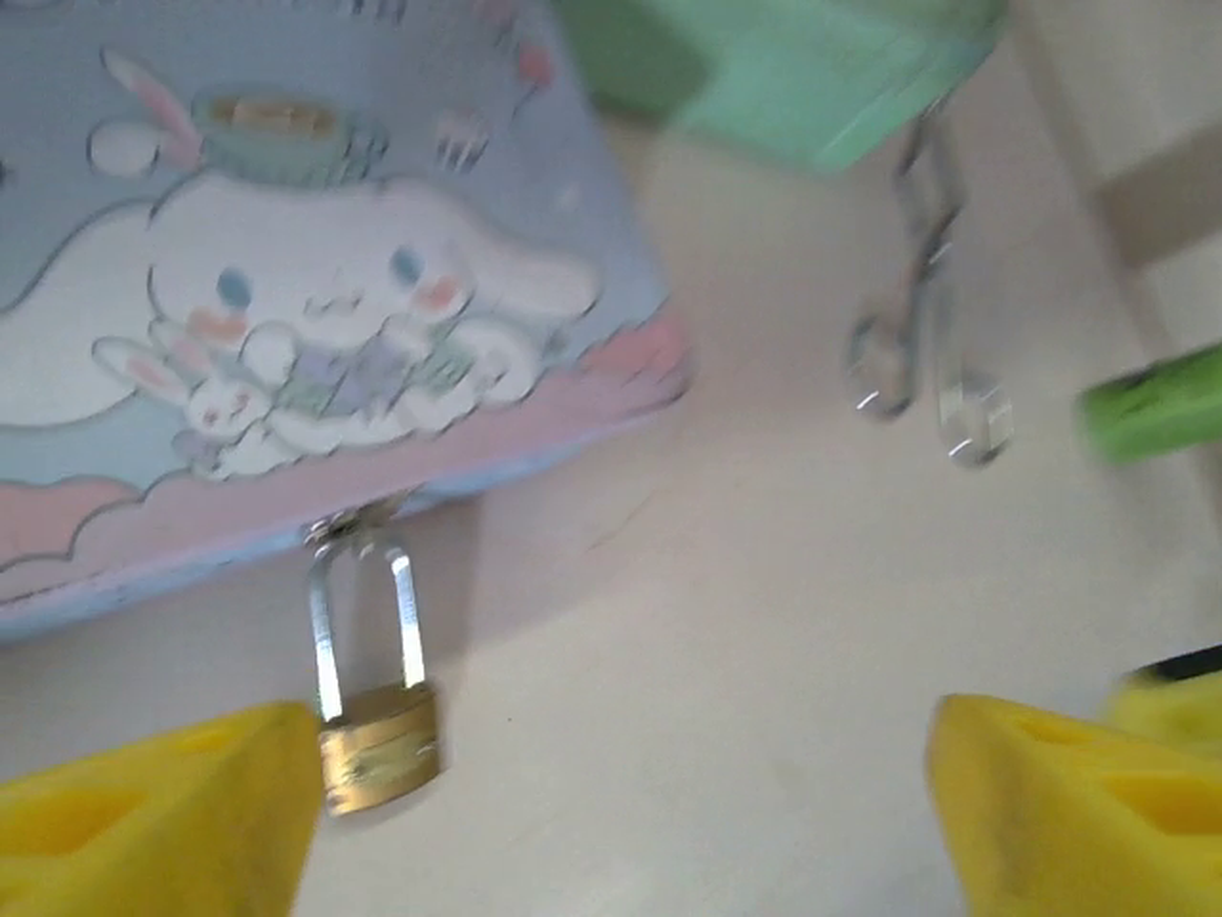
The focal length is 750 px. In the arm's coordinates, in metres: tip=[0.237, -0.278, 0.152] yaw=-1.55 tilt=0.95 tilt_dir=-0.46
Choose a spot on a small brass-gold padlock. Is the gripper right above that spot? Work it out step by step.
Small brass-gold padlock: at (377, 742)
Where the gripper would land: (377, 742)
Error right in the picture: about 0.000 m
Error up in the picture: about 0.000 m
Picture right, in the arm's axes = (cos(yaw), sin(yaw)) = (cos(-1.55), sin(-1.55)) = (0.021, -1.000)
Picture up, in the arm's axes = (-sin(yaw), cos(yaw)) = (1.000, 0.021)
Move = error right * picture right + error up * picture up = 0.000 * (0.021, -1.000) + 0.000 * (1.000, 0.021) = (0.000, 0.000) m
New position = tip + move = (0.237, -0.278) + (0.000, 0.000) = (0.237, -0.278) m
Distance to move = sqrt(0.000^2 + 0.000^2) = 0.000 m
Lined up (within 0.02 m)? 0.000 < 0.02, so yes
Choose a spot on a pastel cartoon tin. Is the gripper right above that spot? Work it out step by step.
Pastel cartoon tin: at (287, 287)
Where the gripper would land: (377, 742)
Error right in the picture: about -0.042 m
Error up in the picture: about 0.084 m
Picture right, in the arm's axes = (cos(yaw), sin(yaw)) = (cos(-1.55), sin(-1.55)) = (0.021, -1.000)
Picture up, in the arm's axes = (-sin(yaw), cos(yaw)) = (1.000, 0.021)
Move = error right * picture right + error up * picture up = -0.042 * (0.021, -1.000) + 0.084 * (1.000, 0.021) = (0.083, 0.044) m
New position = tip + move = (0.237, -0.278) + (0.083, 0.044) = (0.320, -0.234) m
Distance to move = sqrt(0.083^2 + 0.044^2) = 0.094 m
Lined up (within 0.02 m)? 0.094 >= 0.02, so no
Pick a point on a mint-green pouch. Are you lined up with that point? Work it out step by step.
Mint-green pouch: at (800, 77)
Where the gripper would land: (377, 742)
Error right in the picture: about 0.131 m
Error up in the picture: about 0.247 m
Picture right, in the arm's axes = (cos(yaw), sin(yaw)) = (cos(-1.55), sin(-1.55)) = (0.021, -1.000)
Picture up, in the arm's axes = (-sin(yaw), cos(yaw)) = (1.000, 0.021)
Move = error right * picture right + error up * picture up = 0.131 * (0.021, -1.000) + 0.247 * (1.000, 0.021) = (0.250, -0.126) m
New position = tip + move = (0.237, -0.278) + (0.250, -0.126) = (0.487, -0.404) m
Distance to move = sqrt(0.250^2 + (-0.126)^2) = 0.280 m
Lined up (within 0.02 m)? 0.280 >= 0.02, so no
